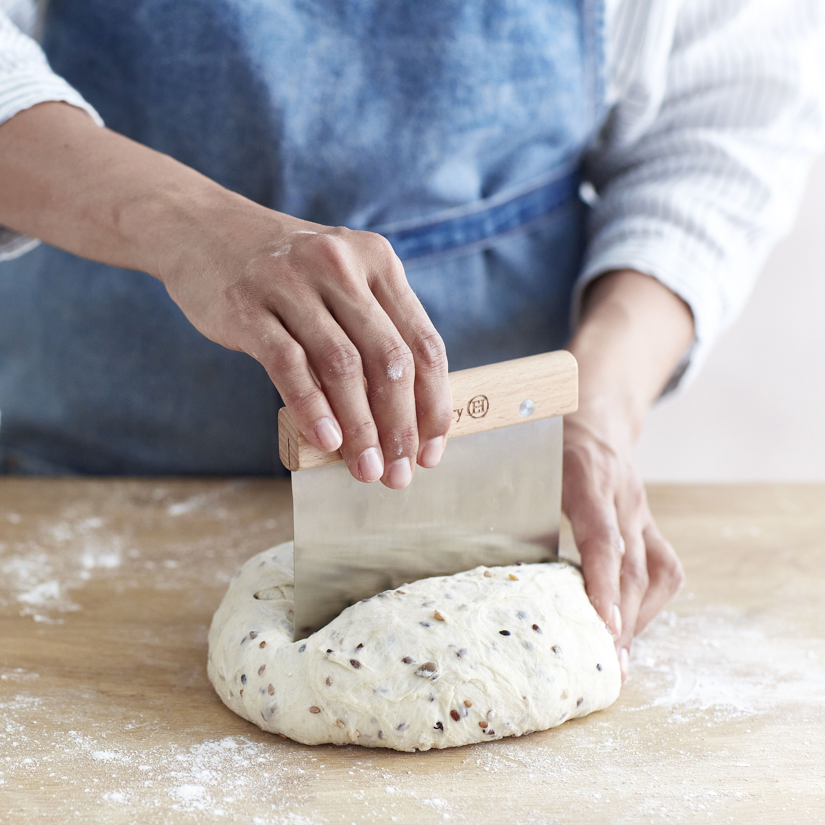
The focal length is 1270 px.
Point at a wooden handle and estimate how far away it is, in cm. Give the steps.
Pixel: (473, 402)
Edges: (280, 451), (577, 374)
Span in the image = sqrt((577 - 280)^2 + (451 - 374)^2) = 307 px
Physical span: about 13.2 cm
Distance from the camera = focal length * physical span / span in the image = 1270 * 13.2 / 307 = 54.6 cm
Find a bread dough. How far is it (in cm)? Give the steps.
Pixel: (416, 657)
Edges: (211, 661), (614, 654)
Span in the image = sqrt((614 - 211)^2 + (661 - 654)^2) = 403 px
Physical span: about 16.8 cm
Distance from the camera = focal length * physical span / span in the image = 1270 * 16.8 / 403 = 52.9 cm
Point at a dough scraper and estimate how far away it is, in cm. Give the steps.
Pixel: (439, 501)
Edges: (295, 575), (577, 404)
Span in the image = sqrt((577 - 295)^2 + (575 - 404)^2) = 330 px
Physical span: about 14.4 cm
Distance from the camera = focal length * physical span / span in the image = 1270 * 14.4 / 330 = 55.4 cm
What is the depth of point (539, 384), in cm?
55.3
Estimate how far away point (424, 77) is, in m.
0.676
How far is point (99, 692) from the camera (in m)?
0.555
